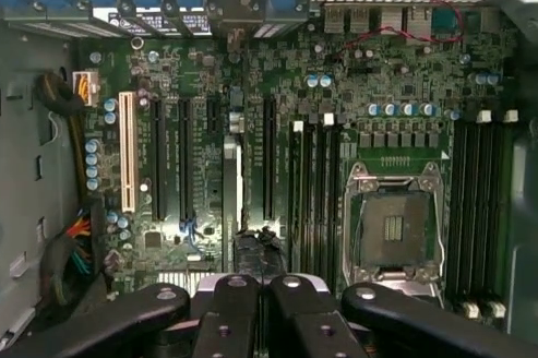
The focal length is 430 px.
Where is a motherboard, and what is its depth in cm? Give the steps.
Pixel: (310, 135)
Edge pixels: (87, 144), (506, 154)
Apparent span = sqrt((506 - 87)^2 + (154 - 144)^2) = 419 px
Physical span ≈ 31.1 cm
Distance = focal length * physical span / apparent span = 430 * 31.1 / 419 = 31.9 cm
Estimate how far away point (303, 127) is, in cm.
30.8
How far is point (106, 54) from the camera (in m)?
0.308
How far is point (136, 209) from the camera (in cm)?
31.3
